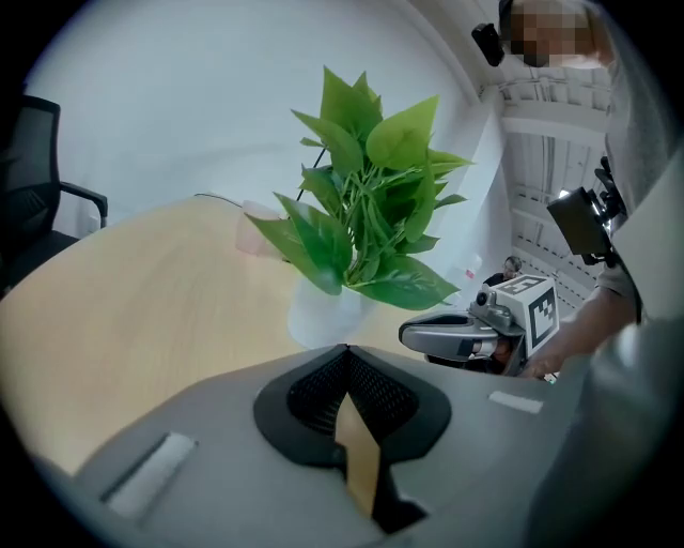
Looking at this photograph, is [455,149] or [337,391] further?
[455,149]

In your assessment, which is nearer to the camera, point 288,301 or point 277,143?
point 288,301

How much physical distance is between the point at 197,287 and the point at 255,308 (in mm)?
87

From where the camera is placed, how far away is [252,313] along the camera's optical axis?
0.645ft

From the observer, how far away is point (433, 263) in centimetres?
122.6

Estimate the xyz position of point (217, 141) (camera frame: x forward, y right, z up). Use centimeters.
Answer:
(49.6, -56.9, 58.7)

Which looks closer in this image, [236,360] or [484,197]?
[236,360]

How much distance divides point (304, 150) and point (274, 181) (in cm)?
21.8

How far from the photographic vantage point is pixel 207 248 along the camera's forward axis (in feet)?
0.835

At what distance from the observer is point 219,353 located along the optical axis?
0.126 meters

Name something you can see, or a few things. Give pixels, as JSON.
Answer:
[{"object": "pot", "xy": [321, 317]}]

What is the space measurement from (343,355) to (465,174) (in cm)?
147.7

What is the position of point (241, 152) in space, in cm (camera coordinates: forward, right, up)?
(57.0, -47.4, 55.0)

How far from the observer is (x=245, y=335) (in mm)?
162

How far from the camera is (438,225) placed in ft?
3.459

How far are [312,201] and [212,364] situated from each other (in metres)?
0.862

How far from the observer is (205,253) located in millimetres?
240

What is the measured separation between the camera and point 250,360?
14.1cm
